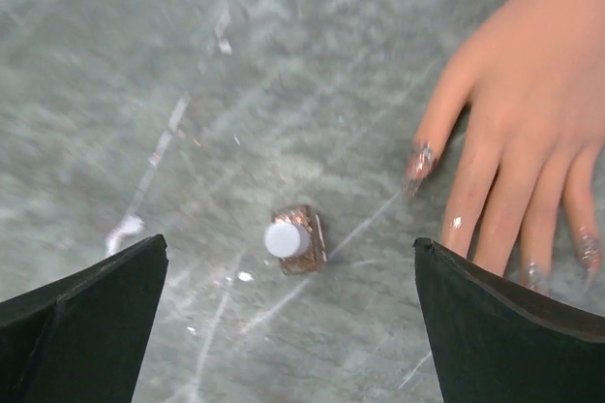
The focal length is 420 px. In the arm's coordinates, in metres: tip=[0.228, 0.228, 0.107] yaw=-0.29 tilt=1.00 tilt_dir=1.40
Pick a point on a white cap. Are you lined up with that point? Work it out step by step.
White cap: pixel (285, 234)
Where the gripper would land if lowered vertically: (303, 244)
Error right in the picture ≈ -0.007 m
Error up in the picture ≈ 0.003 m
Picture right, in the arm's axes = (cos(yaw), sin(yaw)) = (cos(-0.29), sin(-0.29)) = (0.958, -0.286)
Picture up, in the arm's axes = (-sin(yaw), cos(yaw)) = (0.286, 0.958)
Move = error right * picture right + error up * picture up = -0.007 * (0.958, -0.286) + 0.003 * (0.286, 0.958) = (-0.006, 0.005) m
New position = tip + move = (0.228, 0.228) + (-0.006, 0.005) = (0.222, 0.233) m
Distance to move = sqrt((-0.006)^2 + 0.005^2) = 0.008 m
Lined up (within 0.02 m)? 0.008 < 0.02, so yes
